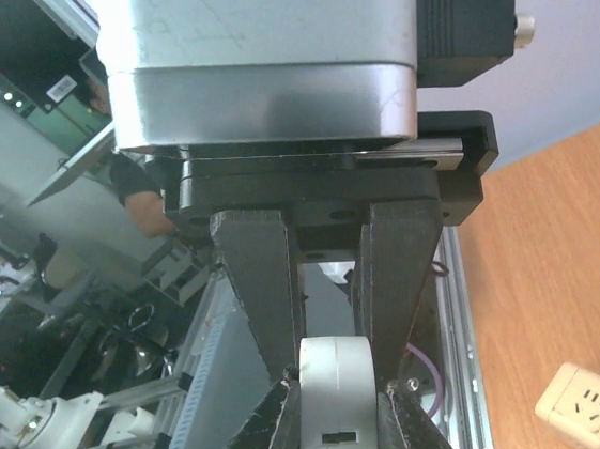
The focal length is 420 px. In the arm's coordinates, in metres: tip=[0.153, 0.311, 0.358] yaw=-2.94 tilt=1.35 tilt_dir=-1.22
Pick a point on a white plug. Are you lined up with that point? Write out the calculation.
White plug: at (595, 414)
Going straight down, the gripper lands at: (341, 402)
Offset right in the image ≈ 0.043 m
Offset up in the image ≈ 0.115 m, after correcting for the viewing angle (in raw pixels, the point is below the landing spot)
Image right, in the arm's axes = (cos(yaw), sin(yaw)) = (cos(-2.94), sin(-2.94)) = (-0.980, -0.200)
Image up, in the arm's axes = (-sin(yaw), cos(yaw)) = (0.200, -0.980)
Move = offset right × image right + offset up × image up = 0.043 × (-0.980, -0.200) + 0.115 × (0.200, -0.980) = (-0.019, -0.121) m
New position = tip + move = (0.153, 0.311) + (-0.019, -0.121) = (0.134, 0.190) m
Distance to move = √((-0.019)² + (-0.121)²) = 0.122 m
Lined up (within 0.02 m)? 0.122 ≥ 0.02, so no
